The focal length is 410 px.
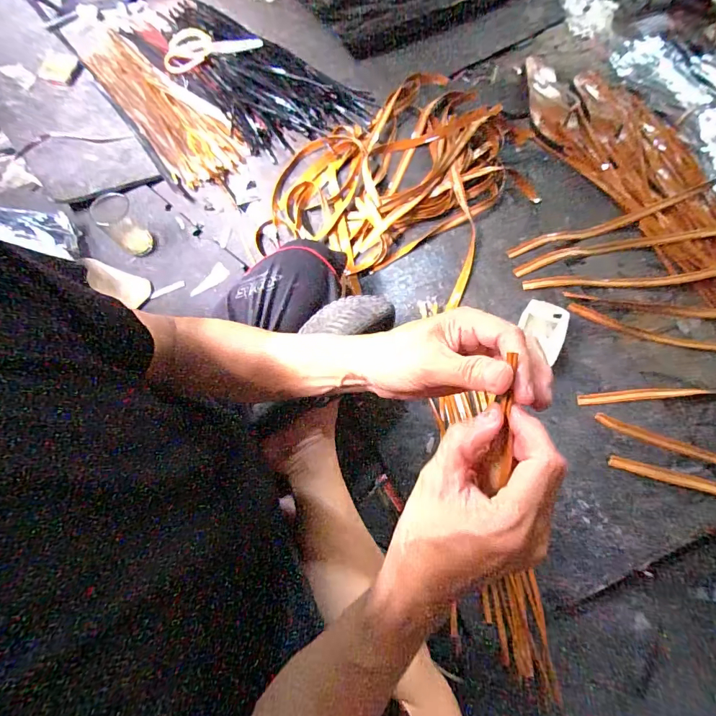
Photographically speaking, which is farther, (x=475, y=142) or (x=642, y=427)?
(x=475, y=142)

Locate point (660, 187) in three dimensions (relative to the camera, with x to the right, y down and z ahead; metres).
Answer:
(0.602, -0.338, 0.791)

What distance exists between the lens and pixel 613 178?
0.80 metres

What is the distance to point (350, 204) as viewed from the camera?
79.1 cm

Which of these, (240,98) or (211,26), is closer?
(240,98)

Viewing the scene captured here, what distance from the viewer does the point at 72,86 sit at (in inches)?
38.39

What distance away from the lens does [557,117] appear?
2.751 feet

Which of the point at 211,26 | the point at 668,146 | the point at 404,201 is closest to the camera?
the point at 404,201

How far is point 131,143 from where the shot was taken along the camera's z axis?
897 mm

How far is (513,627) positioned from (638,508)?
0.782ft

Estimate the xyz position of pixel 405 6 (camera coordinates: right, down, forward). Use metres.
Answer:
(0.123, -0.894, 1.037)

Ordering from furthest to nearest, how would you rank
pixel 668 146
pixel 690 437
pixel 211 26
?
1. pixel 211 26
2. pixel 668 146
3. pixel 690 437

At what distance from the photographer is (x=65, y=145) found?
35.46 inches

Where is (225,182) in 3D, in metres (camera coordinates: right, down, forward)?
(-0.270, -0.360, 0.848)

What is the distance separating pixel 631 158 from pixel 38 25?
1.45 meters

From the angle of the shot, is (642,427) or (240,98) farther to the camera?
(240,98)

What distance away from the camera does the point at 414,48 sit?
3.407 ft

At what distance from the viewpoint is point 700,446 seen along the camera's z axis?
589mm

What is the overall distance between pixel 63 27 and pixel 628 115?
1.39m

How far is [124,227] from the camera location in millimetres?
759

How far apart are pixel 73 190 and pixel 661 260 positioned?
112.7cm

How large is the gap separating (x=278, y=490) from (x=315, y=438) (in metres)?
0.08

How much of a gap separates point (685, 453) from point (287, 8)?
1.33 meters
